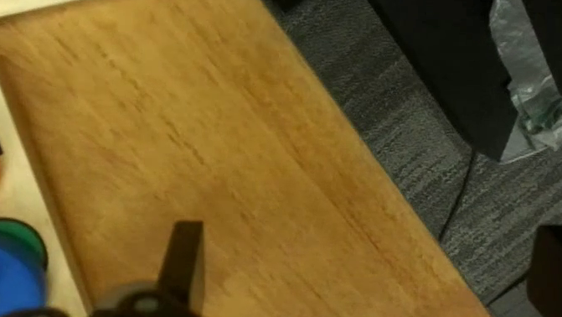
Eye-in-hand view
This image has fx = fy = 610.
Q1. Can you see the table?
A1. Yes.

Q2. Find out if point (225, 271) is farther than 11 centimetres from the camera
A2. Yes.

